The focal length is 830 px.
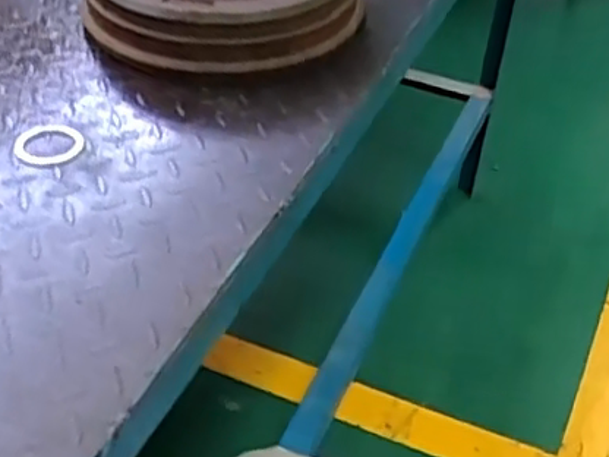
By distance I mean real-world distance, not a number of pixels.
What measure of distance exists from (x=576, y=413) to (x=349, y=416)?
376 mm

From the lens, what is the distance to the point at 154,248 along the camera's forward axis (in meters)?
0.599

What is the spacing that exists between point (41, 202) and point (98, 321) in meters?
0.139

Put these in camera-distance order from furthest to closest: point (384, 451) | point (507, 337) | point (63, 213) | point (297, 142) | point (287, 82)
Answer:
point (507, 337) > point (384, 451) > point (287, 82) > point (297, 142) > point (63, 213)

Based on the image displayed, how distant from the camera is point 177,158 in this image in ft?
2.224

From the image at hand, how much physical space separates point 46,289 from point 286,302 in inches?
55.88

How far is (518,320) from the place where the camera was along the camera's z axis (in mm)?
2008

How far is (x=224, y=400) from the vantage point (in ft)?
4.515

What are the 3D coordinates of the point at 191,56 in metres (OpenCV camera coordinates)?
(-0.101, -0.154, 0.769)

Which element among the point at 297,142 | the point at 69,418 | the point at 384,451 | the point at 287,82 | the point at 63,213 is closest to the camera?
the point at 69,418

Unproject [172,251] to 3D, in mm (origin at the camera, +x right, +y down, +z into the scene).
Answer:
(-93, 16, 601)

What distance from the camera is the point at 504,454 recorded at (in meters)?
1.290

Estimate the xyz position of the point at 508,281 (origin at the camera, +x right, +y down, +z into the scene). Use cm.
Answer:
(49.6, 12.9, 199.5)

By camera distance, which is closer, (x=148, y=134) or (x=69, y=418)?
(x=69, y=418)

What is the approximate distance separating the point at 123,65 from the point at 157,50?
4.1cm

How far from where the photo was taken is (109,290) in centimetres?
55.9

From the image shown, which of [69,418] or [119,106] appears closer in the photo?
[69,418]

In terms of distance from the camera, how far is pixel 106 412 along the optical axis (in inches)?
18.97

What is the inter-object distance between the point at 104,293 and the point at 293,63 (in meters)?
0.322

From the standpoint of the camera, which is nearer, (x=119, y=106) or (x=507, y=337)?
(x=119, y=106)

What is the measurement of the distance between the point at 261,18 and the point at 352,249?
1226 millimetres

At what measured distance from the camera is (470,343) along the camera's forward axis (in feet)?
6.250

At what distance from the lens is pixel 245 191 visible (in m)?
0.654
